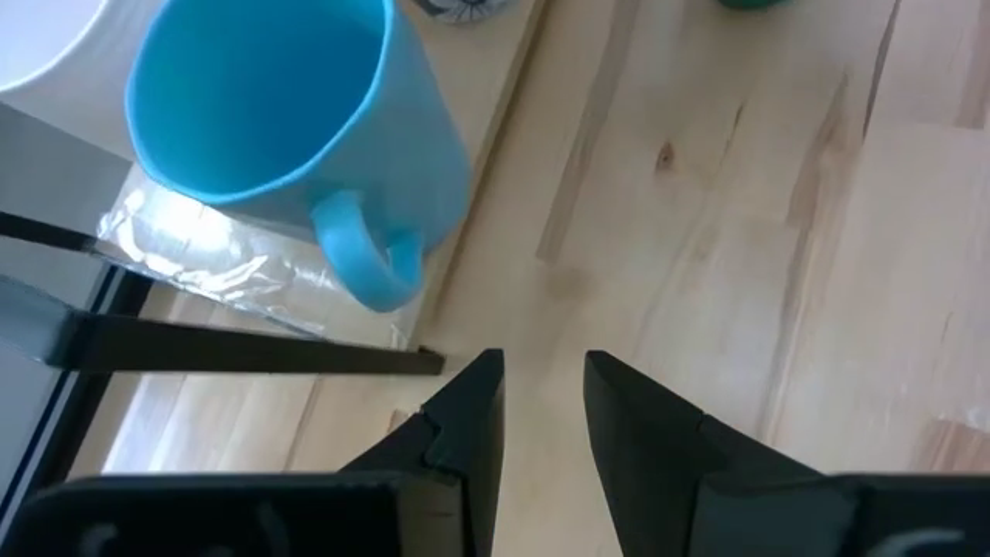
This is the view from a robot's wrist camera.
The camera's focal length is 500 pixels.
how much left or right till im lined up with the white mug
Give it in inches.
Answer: 6.2 left
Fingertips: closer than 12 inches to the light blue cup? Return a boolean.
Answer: True
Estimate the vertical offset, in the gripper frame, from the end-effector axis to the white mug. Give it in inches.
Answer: 3.0 up
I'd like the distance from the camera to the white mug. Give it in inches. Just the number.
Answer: 6.7
